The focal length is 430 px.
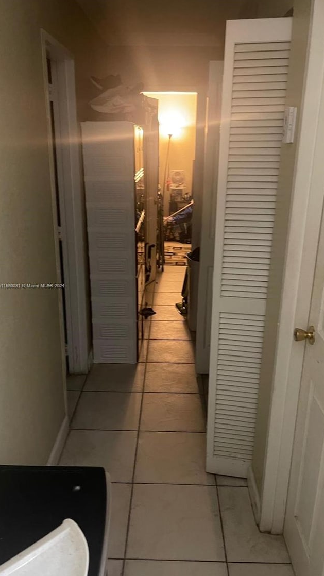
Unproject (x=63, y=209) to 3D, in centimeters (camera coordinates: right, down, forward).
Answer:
(-63, -50, 276)

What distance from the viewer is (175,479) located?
2.10 m

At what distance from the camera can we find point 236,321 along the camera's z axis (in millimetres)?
1864

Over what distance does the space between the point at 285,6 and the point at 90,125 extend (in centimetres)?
138

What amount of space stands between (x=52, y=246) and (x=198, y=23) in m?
2.20

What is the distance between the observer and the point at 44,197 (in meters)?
1.96

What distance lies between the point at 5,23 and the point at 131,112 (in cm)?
151

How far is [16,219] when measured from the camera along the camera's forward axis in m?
1.58

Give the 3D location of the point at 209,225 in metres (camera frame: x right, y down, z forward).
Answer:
(0.30, -0.39, 2.74)

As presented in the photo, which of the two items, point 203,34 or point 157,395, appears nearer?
point 157,395

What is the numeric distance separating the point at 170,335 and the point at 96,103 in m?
1.91

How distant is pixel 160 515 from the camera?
1.89 metres

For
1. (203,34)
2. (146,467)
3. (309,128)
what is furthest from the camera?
(203,34)

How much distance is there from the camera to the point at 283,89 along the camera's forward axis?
157 cm

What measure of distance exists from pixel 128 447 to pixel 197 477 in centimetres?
41

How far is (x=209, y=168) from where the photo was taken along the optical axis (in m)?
2.69

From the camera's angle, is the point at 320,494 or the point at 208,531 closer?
the point at 320,494

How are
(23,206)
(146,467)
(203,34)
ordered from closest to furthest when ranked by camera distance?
(23,206), (146,467), (203,34)

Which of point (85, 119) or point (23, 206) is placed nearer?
point (23, 206)

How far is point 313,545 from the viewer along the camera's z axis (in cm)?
144

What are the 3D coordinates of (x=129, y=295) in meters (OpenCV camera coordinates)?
(-0.23, 0.05, 3.06)

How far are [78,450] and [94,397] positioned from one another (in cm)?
51

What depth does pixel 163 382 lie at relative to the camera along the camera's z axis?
2979mm
